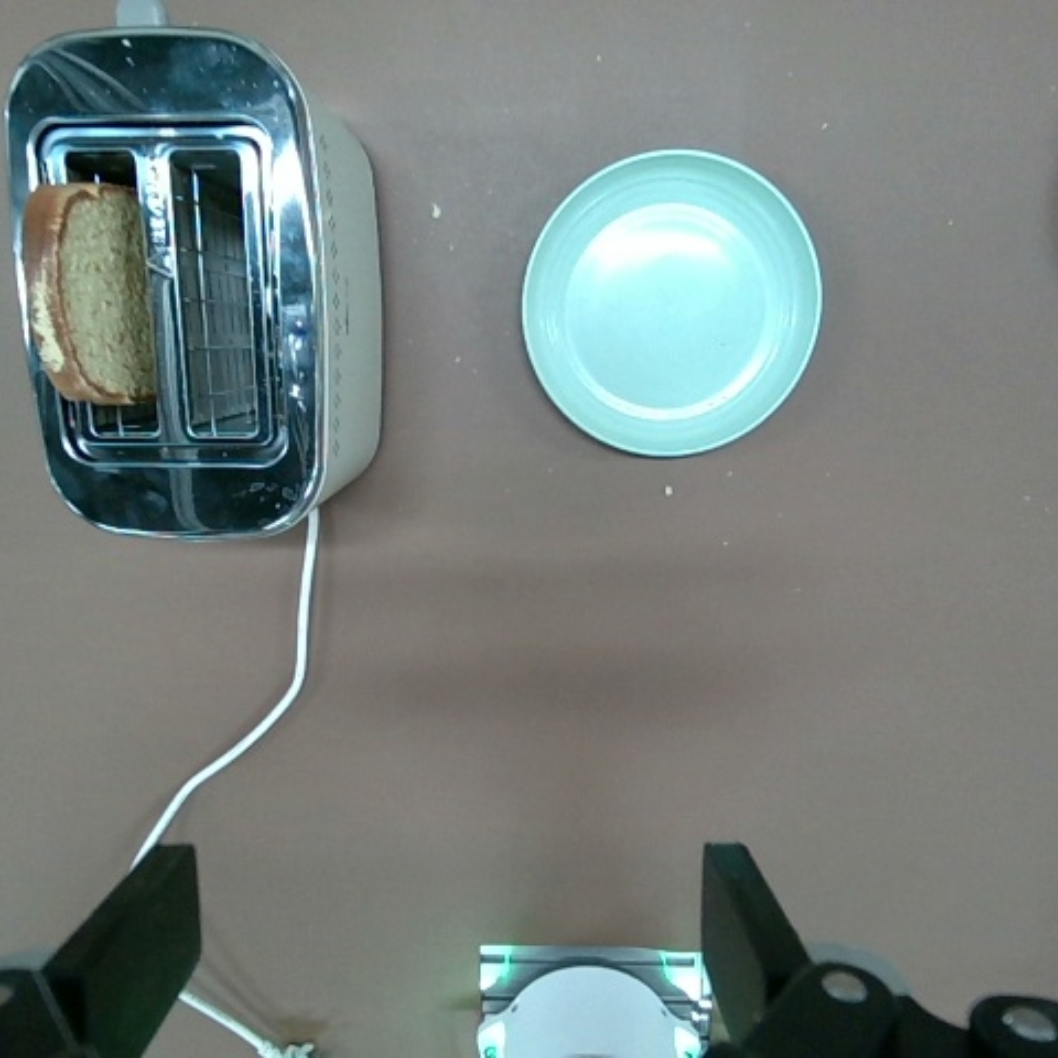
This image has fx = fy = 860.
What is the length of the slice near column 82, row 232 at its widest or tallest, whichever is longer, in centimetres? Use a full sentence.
The longest visible dimension of the slice near column 82, row 232 is 10.1 centimetres.
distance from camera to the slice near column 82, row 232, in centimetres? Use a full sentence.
From the lens, the slice near column 82, row 232 is about 39.6 centimetres away.
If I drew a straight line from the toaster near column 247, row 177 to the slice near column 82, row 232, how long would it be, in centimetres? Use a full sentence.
The straight-line distance between the toaster near column 247, row 177 and the slice near column 82, row 232 is 8.1 centimetres.
